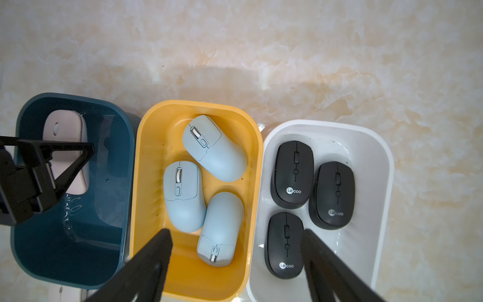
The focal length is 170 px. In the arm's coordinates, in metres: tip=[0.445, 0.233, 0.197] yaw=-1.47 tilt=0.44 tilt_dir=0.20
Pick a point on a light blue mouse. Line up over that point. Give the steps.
Light blue mouse: pixel (182, 180)
Going straight down, the gripper lands at: (242, 177)
Gap right in the picture ≈ -0.090 m
Gap up in the picture ≈ -0.001 m
Picture right, in the arm's axes = (cos(yaw), sin(yaw)) = (cos(-1.47), sin(-1.47)) = (0.101, -0.995)
Picture up, in the arm's axes = (-sin(yaw), cos(yaw)) = (0.995, 0.101)
Move = gap right · picture right + gap up · picture up = -0.090 · (0.101, -0.995) + (-0.001) · (0.995, 0.101) = (-0.010, 0.089) m
Target = tip + move = (0.445, 0.233) + (-0.010, 0.089) = (0.435, 0.322) m
Length of the move = √((-0.010)² + 0.089²) = 0.090 m
Already lined up (within 0.02 m)? 0.090 ≥ 0.02, so no
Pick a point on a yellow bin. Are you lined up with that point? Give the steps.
Yellow bin: pixel (195, 281)
Going straight down, the gripper lands at: (242, 177)
Gap right in the picture ≈ -0.066 m
Gap up in the picture ≈ -0.136 m
Picture right, in the arm's axes = (cos(yaw), sin(yaw)) = (cos(-1.47), sin(-1.47)) = (0.101, -0.995)
Picture up, in the arm's axes = (-sin(yaw), cos(yaw)) = (0.995, 0.101)
Move = gap right · picture right + gap up · picture up = -0.066 · (0.101, -0.995) + (-0.136) · (0.995, 0.101) = (-0.142, 0.052) m
Target = tip + move = (0.445, 0.233) + (-0.142, 0.052) = (0.303, 0.285) m
Length of the move = √((-0.142)² + 0.052²) = 0.151 m
Lined up (within 0.02 m)? 0.151 ≥ 0.02, so no
